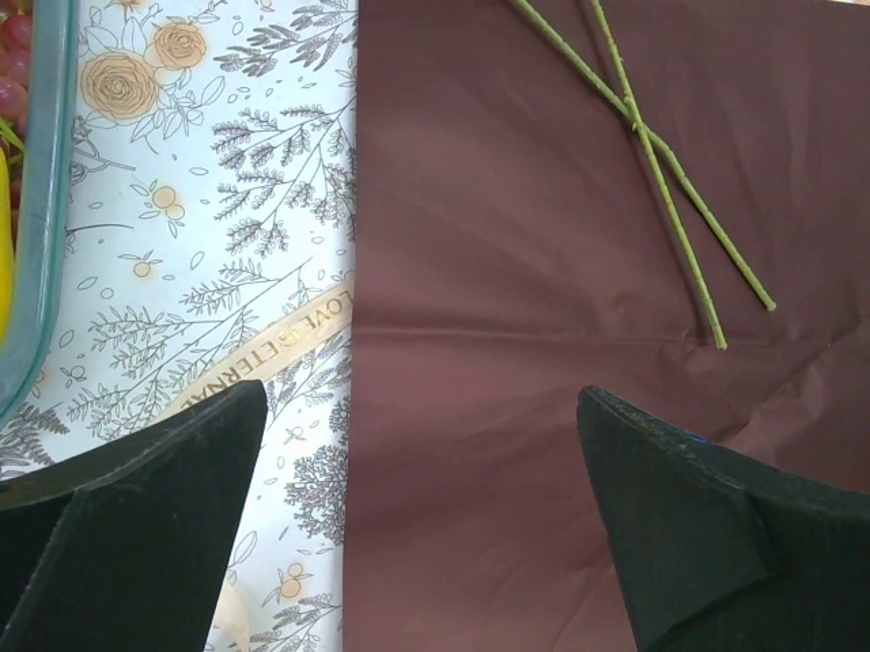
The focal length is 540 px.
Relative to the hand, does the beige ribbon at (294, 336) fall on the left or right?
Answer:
Left.
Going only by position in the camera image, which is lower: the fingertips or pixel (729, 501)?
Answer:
Pixel (729, 501).
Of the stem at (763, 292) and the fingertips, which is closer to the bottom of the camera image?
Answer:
The fingertips.
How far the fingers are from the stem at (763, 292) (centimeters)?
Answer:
35.0 centimetres.
